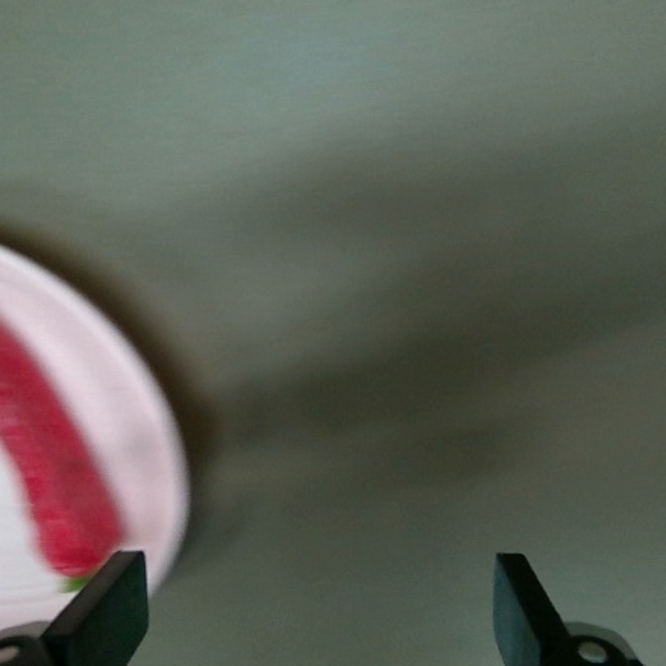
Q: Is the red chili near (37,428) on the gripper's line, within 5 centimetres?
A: no
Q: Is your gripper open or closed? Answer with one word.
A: Open
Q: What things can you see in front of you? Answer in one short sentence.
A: I can see a red, pepper-like object with a green tip, a pale round plate, a grey-green surface and my two dark gripper fingers.
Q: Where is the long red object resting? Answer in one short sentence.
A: It is on the pale round plate.
